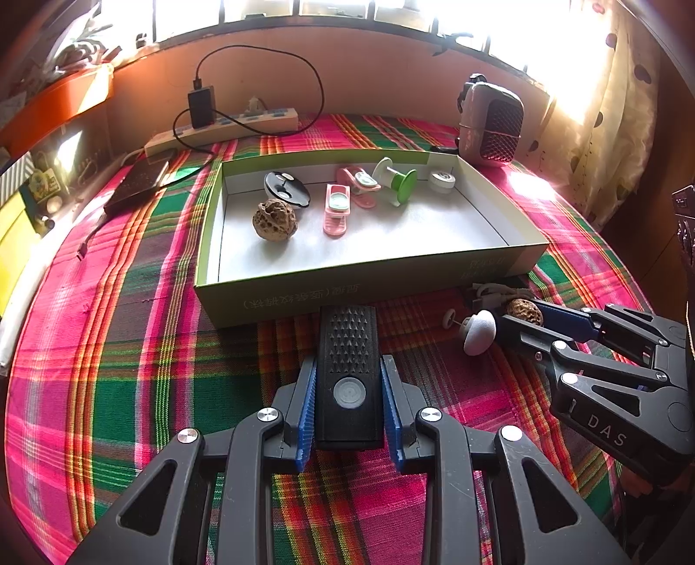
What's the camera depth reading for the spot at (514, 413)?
Approximately 11.8 cm
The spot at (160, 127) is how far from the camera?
Approximately 35.7 cm
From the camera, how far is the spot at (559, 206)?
Approximately 31.2 cm
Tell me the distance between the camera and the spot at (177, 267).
Approximately 16.2 cm
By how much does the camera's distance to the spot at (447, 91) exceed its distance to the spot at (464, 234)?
Approximately 22.1 cm
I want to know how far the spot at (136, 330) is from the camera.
Approximately 12.9 cm
